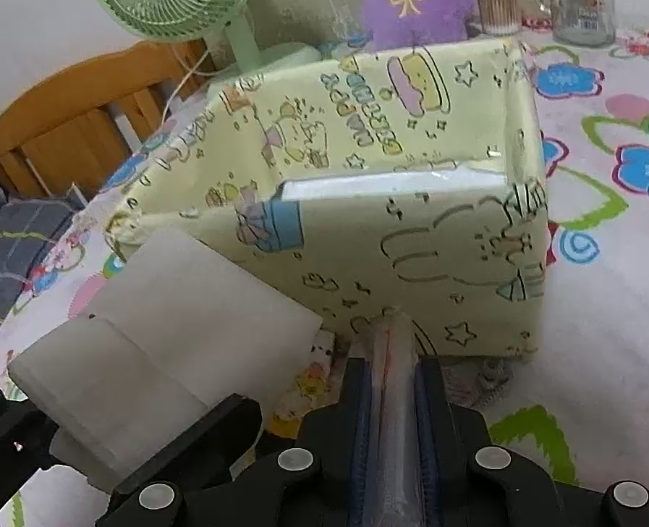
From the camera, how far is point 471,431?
Roughly 8.7 cm.
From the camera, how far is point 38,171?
Roughly 104.2 cm.
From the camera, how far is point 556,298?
Roughly 20.6 cm.
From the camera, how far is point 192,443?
Roughly 10.5 cm.
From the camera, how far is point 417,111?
Roughly 26.5 cm.
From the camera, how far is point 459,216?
Roughly 13.6 cm.
